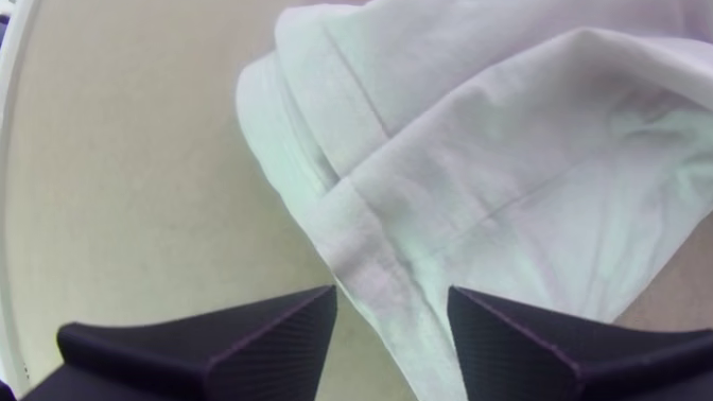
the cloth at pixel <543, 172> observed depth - 0.136 metres
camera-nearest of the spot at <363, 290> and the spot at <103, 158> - The spot at <363, 290>
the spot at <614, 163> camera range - 0.132 metres
